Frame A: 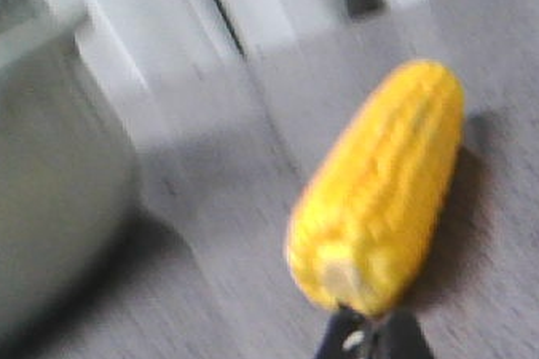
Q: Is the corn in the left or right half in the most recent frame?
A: right
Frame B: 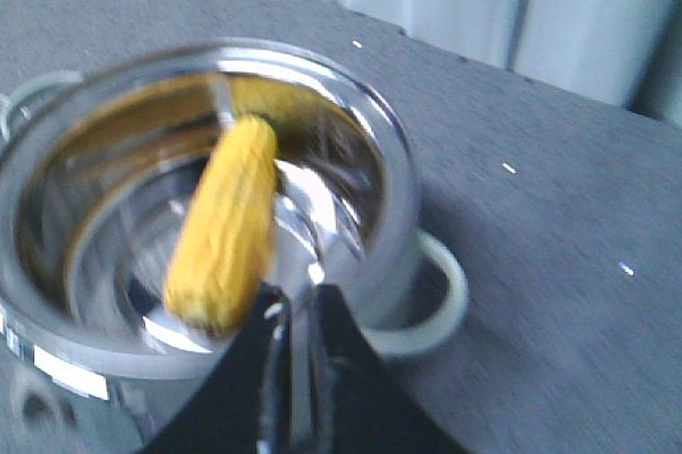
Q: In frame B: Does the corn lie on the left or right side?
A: left
